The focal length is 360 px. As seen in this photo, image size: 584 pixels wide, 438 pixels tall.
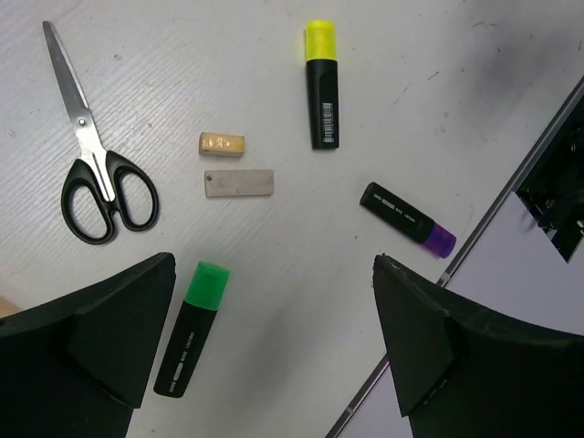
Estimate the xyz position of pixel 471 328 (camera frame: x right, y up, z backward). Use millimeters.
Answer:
(39, -22, -74)

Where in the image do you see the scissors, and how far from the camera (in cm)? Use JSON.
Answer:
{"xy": [96, 178], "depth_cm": 25.6}

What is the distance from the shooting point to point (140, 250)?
27.0 cm

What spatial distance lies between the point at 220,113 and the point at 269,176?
0.064 meters

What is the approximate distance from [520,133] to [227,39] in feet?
1.068

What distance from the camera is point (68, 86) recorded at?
9.85 inches

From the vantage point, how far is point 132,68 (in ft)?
0.867

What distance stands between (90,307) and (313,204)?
0.786 feet

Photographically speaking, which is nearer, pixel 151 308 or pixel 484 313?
pixel 484 313

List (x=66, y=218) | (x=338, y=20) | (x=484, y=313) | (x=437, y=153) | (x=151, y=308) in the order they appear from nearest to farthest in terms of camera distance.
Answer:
(x=484, y=313) → (x=151, y=308) → (x=66, y=218) → (x=338, y=20) → (x=437, y=153)

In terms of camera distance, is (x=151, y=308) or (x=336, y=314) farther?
(x=336, y=314)

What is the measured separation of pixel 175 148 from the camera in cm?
27.6

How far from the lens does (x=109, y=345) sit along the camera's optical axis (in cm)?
9.7

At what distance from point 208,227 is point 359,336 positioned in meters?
0.171

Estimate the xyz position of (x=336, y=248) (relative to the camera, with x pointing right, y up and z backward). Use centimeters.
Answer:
(4.6, -2.3, -32.2)

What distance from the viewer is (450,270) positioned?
364 mm

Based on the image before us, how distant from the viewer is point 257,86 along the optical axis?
29.4 cm

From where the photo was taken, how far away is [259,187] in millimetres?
286
